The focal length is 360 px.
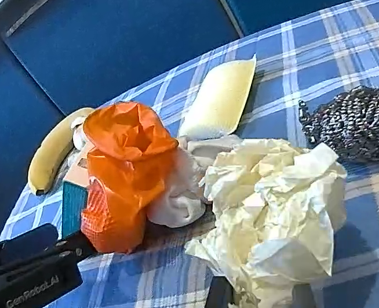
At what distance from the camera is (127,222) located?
0.666 feet

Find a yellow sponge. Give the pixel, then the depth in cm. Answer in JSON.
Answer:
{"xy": [221, 97], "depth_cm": 29.1}

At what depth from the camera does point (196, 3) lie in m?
0.60

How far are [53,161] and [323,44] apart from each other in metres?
0.35

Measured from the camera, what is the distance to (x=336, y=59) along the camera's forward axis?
278 mm

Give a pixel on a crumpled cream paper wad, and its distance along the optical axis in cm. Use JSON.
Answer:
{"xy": [276, 213], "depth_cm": 11.3}

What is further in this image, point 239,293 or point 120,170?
point 120,170

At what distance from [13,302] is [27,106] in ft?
2.00

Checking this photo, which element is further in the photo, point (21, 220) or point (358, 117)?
point (21, 220)

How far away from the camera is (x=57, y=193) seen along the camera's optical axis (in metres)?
0.40

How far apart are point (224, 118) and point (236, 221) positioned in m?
0.17

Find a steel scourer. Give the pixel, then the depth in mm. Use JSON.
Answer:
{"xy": [362, 126], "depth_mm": 164}

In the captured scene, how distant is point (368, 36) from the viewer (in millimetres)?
282

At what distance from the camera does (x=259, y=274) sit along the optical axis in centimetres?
10.4

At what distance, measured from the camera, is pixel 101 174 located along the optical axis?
0.21 m

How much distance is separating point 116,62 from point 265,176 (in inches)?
22.75

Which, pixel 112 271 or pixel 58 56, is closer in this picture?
pixel 112 271

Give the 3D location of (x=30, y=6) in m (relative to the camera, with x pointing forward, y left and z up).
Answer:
(0.566, 0.299, 0.270)

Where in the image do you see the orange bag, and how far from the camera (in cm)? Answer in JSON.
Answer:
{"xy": [125, 173], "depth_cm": 20.8}

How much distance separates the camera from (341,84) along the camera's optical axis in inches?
9.73

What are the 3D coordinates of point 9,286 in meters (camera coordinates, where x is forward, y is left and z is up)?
(0.149, 0.091, -0.059)
